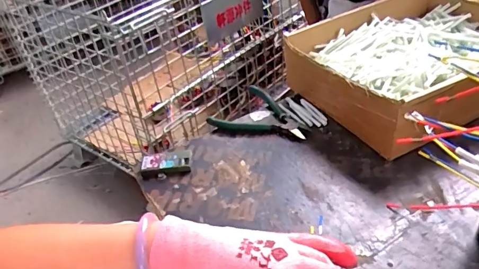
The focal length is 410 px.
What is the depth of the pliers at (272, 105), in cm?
63.9
